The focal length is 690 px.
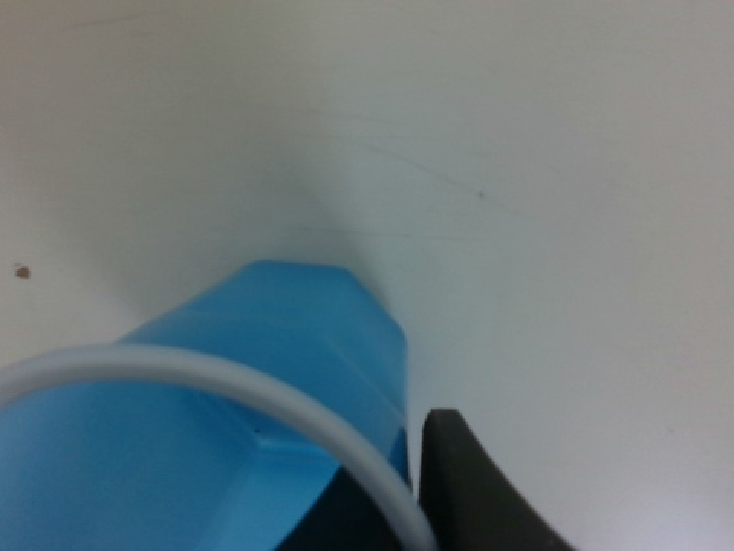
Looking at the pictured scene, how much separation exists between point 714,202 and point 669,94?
27 millimetres

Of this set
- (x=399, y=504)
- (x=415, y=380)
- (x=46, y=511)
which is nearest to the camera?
(x=399, y=504)

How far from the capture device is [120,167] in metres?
0.153

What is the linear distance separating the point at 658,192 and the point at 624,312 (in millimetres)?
29

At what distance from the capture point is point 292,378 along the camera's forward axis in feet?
0.475

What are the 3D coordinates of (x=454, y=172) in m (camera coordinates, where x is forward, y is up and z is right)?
(0.154, 0.023, 0.020)

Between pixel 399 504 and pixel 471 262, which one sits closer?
pixel 399 504

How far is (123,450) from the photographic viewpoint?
152 millimetres

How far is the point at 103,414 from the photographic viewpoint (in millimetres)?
152

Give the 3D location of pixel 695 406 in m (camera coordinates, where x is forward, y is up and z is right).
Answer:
(0.171, -0.032, 0.081)

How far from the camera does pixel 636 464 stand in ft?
0.581

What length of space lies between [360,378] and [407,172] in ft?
0.153

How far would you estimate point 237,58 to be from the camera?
0.146 meters

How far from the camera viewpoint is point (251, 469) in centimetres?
16.7

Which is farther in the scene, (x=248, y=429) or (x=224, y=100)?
(x=248, y=429)

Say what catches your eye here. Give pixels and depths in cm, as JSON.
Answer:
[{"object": "cup", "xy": [253, 381], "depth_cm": 14.4}]

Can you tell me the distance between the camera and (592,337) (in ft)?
0.546
